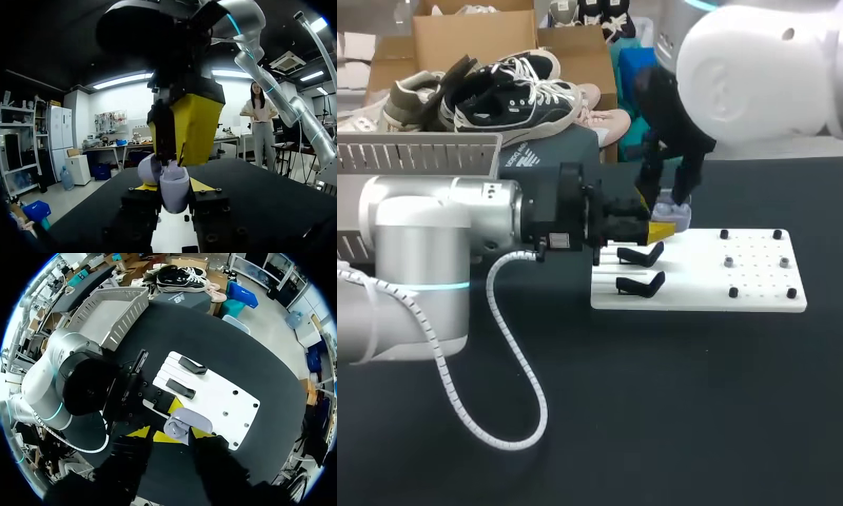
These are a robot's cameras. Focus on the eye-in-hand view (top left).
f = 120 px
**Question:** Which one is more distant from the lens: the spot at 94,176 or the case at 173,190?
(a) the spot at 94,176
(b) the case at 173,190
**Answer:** a

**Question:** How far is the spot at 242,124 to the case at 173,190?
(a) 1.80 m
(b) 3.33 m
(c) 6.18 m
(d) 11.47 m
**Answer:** b

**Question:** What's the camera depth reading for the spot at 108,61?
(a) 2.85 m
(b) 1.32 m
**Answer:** a

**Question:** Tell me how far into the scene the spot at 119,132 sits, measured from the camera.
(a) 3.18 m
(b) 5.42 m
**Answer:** a

